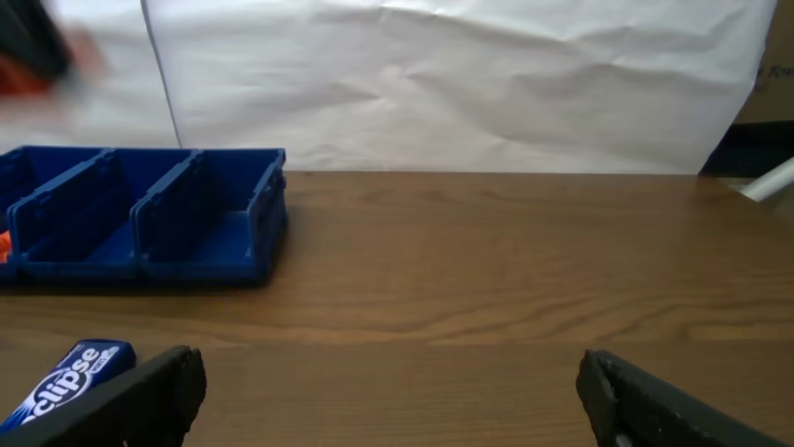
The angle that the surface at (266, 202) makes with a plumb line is 2 deg.
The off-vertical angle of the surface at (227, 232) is 89 deg.
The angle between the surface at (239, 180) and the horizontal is 83 deg.
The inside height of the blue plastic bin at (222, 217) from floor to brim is 79 mm.
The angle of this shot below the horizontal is 30 deg.
